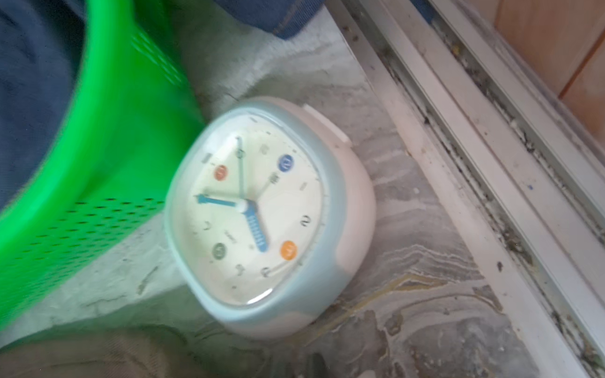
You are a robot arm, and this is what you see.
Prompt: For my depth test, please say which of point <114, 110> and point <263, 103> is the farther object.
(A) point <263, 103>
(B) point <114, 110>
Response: A

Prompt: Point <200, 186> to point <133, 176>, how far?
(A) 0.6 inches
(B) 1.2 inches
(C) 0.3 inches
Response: B

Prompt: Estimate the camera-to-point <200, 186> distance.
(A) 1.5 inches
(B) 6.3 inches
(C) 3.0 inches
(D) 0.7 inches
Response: B

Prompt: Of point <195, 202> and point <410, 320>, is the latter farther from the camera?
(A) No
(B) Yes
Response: A

